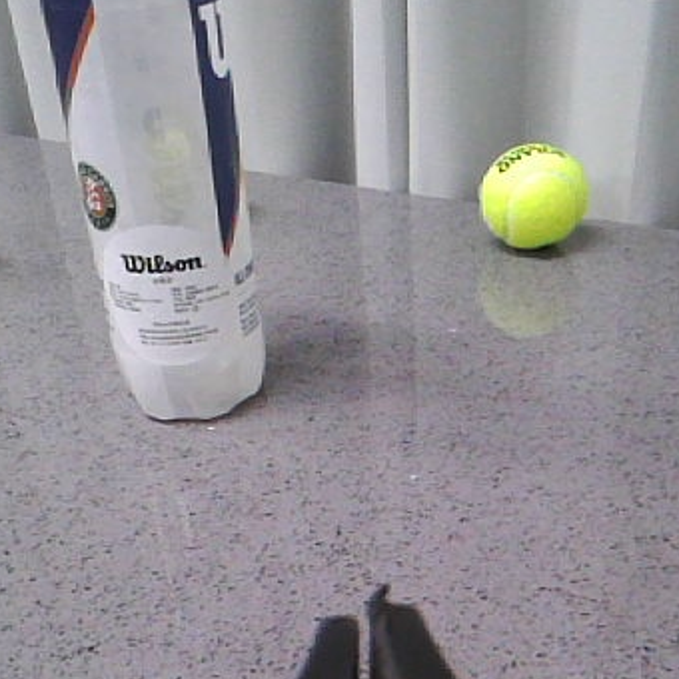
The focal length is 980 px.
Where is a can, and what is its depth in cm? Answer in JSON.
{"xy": [134, 24], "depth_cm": 36.9}
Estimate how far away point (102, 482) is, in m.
0.44
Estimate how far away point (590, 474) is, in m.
0.43
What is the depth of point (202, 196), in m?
0.42
